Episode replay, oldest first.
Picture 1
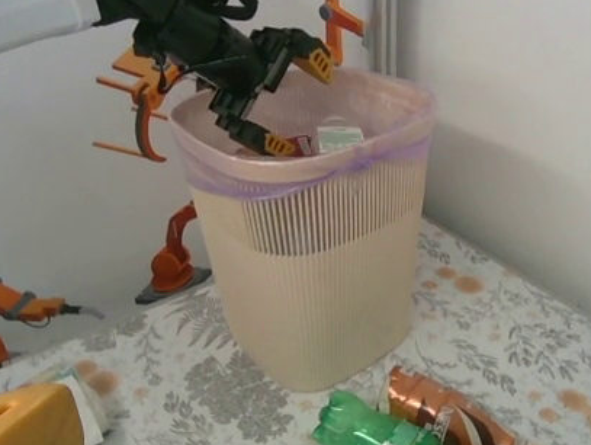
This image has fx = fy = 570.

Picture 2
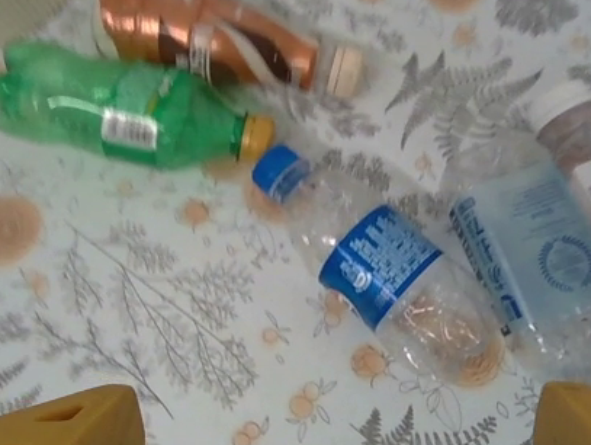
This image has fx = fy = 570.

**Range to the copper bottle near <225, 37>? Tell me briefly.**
The camera is 339 millimeters from the copper bottle near <225, 37>.

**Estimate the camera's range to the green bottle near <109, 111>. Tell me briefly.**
That's 322 millimeters.

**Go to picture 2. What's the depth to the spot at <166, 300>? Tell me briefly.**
Around 346 millimeters.

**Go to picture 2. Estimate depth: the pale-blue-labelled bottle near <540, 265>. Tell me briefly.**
Roughly 278 millimeters from the viewpoint.

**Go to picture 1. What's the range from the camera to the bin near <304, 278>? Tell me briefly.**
Close to 560 millimeters.

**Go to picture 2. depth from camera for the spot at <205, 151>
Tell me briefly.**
Around 343 millimeters.

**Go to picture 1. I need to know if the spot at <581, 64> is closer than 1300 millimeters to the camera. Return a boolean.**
true

